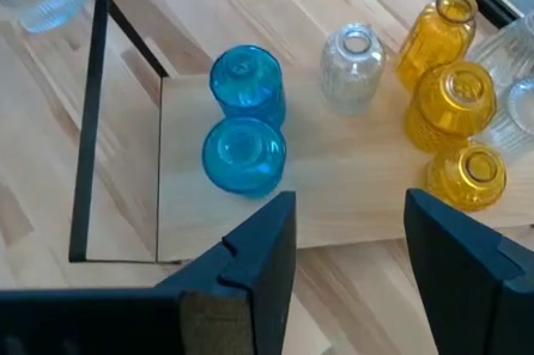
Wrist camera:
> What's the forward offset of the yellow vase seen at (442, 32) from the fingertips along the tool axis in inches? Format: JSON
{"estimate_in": 10.4}
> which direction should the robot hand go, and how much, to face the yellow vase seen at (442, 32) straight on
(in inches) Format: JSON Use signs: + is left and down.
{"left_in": -4.0, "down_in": -0.9}
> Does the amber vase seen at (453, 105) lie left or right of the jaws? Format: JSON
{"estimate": "right"}
